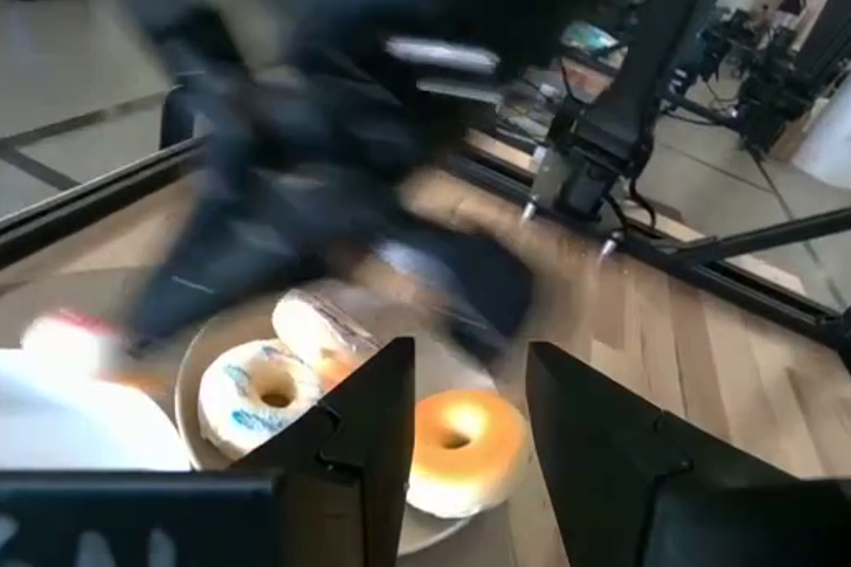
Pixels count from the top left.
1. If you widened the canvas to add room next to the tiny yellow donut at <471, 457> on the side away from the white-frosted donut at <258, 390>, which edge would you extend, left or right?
right
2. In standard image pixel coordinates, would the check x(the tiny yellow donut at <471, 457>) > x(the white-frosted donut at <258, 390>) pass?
yes
